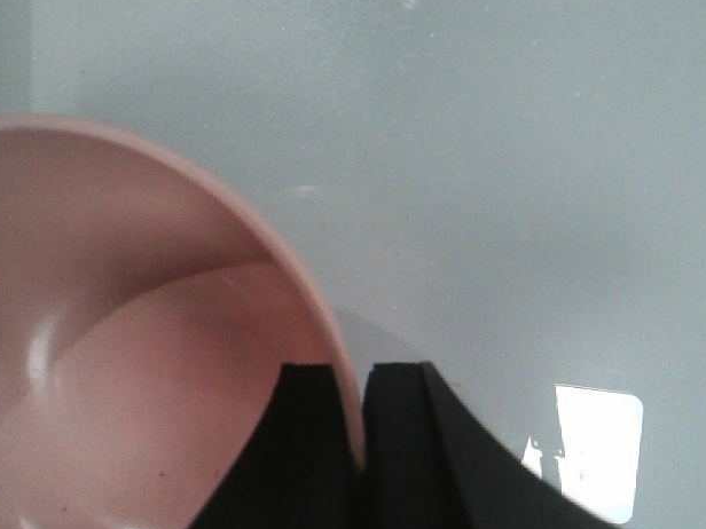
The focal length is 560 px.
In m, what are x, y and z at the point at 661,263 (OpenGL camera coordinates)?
(0.096, 0.000, -0.178)

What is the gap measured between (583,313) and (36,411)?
16.7 cm

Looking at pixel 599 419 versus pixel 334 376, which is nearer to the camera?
pixel 334 376

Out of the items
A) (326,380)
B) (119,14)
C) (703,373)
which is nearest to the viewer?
(326,380)

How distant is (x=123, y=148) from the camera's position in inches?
7.67

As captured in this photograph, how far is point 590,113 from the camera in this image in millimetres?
180

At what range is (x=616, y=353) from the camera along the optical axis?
182 mm

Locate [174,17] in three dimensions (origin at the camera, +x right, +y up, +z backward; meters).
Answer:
(-0.062, 0.086, -0.196)

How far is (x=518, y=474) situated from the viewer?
0.255ft

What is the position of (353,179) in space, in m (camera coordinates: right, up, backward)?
(0.000, 0.029, -0.191)

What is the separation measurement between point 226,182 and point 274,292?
5.3cm

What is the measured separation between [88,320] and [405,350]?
0.100m

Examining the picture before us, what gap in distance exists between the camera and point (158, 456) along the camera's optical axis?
161 millimetres

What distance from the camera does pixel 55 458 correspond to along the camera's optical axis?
158mm

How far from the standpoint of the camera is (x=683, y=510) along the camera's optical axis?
18.0 cm

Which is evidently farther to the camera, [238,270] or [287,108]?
[287,108]

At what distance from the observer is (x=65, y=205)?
140mm

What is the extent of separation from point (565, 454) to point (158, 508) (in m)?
0.126

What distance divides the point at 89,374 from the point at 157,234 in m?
0.048

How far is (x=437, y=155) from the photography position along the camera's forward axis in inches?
7.40

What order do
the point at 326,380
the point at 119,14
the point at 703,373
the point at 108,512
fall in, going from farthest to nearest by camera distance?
the point at 119,14, the point at 703,373, the point at 108,512, the point at 326,380

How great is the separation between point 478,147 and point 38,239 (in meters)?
0.133

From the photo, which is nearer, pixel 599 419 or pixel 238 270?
pixel 238 270
